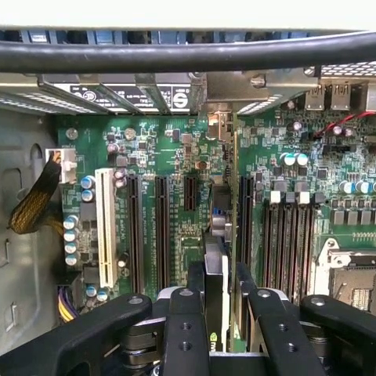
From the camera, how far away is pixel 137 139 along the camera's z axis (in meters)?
0.225

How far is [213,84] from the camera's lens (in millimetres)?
116

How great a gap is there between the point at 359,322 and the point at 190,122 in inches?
6.65

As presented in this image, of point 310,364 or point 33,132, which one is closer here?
point 310,364

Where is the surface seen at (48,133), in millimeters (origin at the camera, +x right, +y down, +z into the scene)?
(-101, -39, 225)

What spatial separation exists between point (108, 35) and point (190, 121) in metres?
0.135

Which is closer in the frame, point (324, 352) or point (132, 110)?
point (324, 352)

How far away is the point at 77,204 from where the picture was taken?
0.230 meters

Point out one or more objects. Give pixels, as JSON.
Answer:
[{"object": "gpu", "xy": [215, 305]}, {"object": "black cable", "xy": [180, 51]}]

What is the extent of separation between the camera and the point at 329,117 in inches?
8.69

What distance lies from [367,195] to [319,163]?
4.4cm

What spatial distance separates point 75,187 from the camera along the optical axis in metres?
0.229

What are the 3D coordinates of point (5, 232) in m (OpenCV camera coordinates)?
(-0.104, 0.025, 0.176)

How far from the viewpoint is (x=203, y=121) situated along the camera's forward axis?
22.3 cm

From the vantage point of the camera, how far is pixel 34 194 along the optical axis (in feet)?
0.538

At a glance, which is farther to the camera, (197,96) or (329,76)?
(329,76)

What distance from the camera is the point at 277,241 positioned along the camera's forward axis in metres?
0.232

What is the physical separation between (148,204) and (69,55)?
16.4cm
